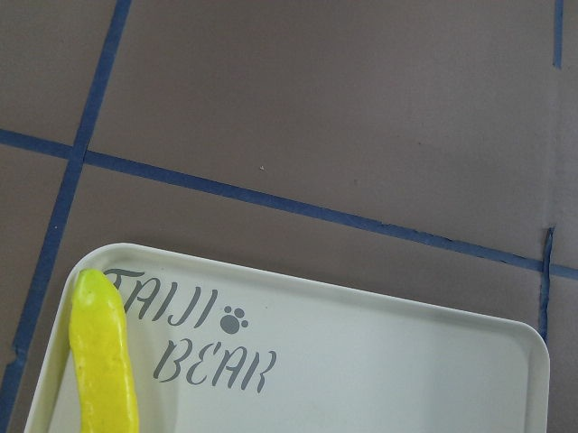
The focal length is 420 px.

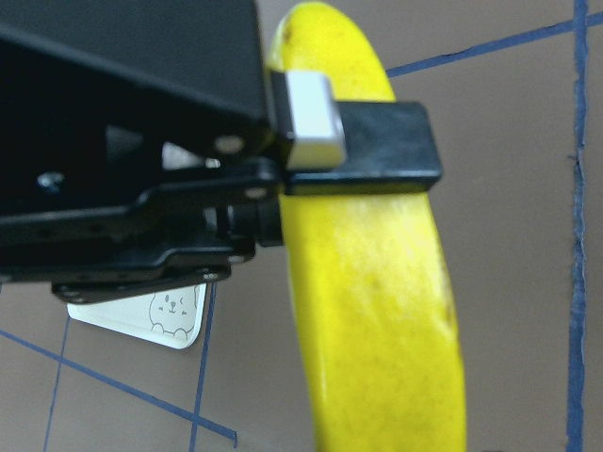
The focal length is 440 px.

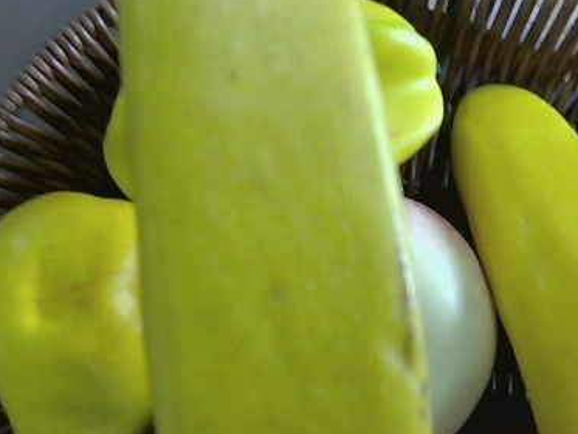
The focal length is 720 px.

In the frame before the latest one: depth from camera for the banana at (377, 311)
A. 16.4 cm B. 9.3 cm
B. 9.3 cm
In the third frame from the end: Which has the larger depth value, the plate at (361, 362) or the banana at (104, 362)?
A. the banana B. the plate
B. the plate
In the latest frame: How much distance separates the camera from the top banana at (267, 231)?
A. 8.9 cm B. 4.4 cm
A. 8.9 cm
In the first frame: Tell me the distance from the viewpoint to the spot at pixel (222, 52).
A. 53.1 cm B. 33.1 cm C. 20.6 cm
B. 33.1 cm
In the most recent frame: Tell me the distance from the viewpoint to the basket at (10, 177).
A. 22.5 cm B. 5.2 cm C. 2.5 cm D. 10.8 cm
A. 22.5 cm
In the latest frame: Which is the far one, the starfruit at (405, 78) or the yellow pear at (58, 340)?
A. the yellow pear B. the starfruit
B. the starfruit
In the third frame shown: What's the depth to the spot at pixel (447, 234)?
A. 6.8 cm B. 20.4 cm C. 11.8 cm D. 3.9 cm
B. 20.4 cm
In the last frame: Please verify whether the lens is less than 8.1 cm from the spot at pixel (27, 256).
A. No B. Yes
A. No
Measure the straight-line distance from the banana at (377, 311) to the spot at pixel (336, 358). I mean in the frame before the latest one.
1.3 cm
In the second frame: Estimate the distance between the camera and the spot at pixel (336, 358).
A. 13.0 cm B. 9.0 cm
B. 9.0 cm
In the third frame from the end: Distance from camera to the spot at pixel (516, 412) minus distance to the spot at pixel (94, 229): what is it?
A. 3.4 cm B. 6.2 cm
B. 6.2 cm
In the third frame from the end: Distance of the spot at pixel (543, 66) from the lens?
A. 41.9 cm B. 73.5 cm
A. 41.9 cm
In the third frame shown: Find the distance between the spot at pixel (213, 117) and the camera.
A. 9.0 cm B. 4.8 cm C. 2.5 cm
A. 9.0 cm
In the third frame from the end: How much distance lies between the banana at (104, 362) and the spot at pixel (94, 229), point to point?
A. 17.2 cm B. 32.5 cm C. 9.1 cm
C. 9.1 cm
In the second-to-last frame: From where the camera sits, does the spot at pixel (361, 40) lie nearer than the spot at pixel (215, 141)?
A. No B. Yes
A. No
